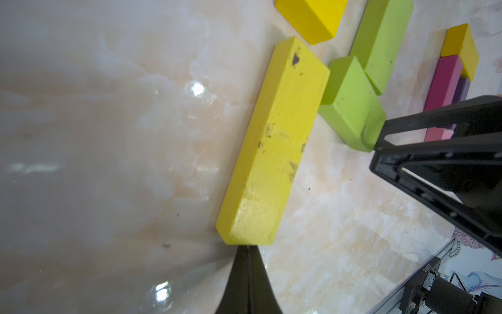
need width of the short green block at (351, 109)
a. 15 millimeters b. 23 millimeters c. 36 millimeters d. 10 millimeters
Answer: c
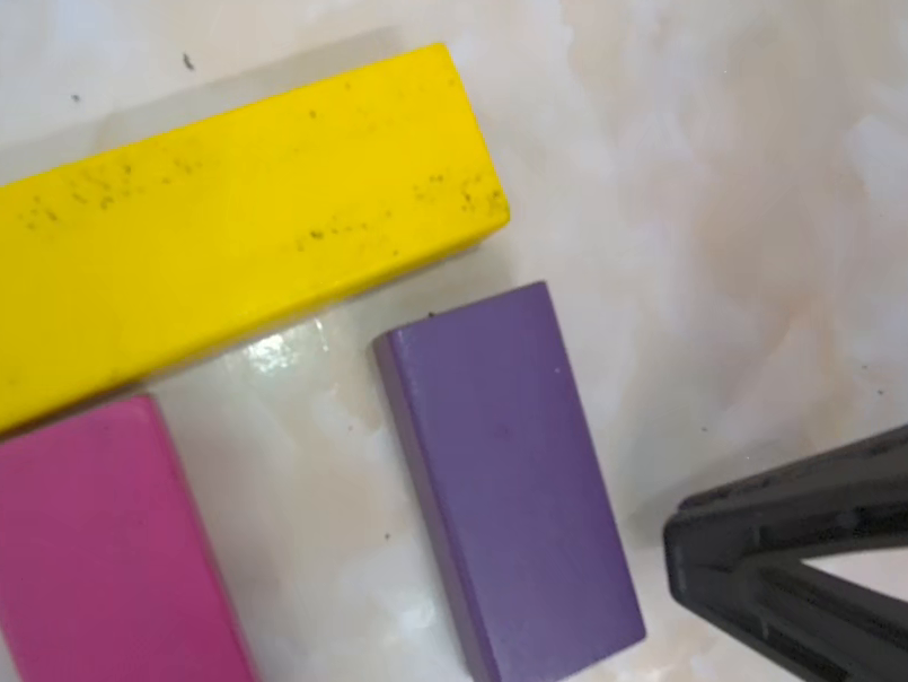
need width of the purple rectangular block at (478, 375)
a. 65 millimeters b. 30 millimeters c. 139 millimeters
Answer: b
